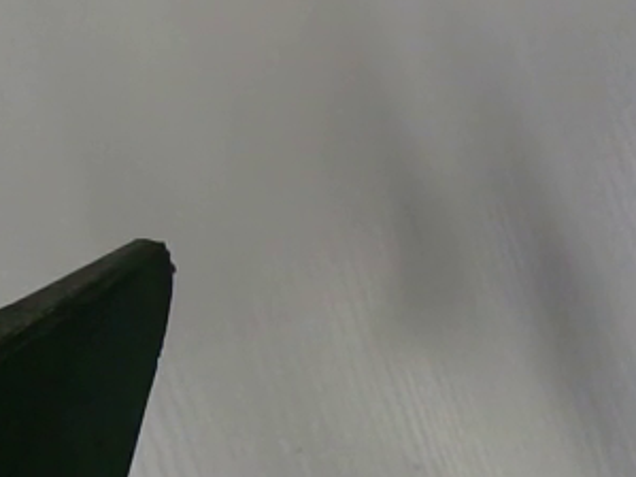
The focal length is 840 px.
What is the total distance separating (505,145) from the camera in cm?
25.5

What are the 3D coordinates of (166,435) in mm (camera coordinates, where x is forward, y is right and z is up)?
(290, -48, -63)

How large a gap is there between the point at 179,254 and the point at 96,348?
163 mm

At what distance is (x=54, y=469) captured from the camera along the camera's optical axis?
0.371ft

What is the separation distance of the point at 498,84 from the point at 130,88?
125 millimetres

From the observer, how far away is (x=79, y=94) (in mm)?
295

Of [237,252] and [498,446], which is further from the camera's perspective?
[237,252]

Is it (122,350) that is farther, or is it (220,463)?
(220,463)

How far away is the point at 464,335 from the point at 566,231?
4.5cm

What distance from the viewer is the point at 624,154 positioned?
245 millimetres

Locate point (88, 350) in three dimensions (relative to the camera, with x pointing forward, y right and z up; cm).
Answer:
(12.1, -3.1, -1.5)

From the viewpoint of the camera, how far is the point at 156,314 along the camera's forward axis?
0.487ft

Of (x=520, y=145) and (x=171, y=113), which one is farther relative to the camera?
(x=171, y=113)

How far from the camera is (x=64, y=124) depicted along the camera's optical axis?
297mm

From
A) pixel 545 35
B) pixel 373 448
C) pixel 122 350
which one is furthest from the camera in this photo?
pixel 373 448

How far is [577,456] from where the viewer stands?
0.831ft

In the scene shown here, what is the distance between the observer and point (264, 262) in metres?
0.279

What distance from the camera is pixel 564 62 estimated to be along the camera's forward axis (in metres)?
0.249

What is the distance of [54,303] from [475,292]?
0.166m

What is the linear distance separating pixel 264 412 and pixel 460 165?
0.101 metres

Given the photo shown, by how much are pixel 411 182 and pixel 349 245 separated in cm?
2.9

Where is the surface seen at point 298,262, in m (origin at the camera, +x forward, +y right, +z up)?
(0.276, -0.006, -0.007)

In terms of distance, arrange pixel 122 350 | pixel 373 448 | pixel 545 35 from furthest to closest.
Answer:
pixel 373 448 > pixel 545 35 > pixel 122 350
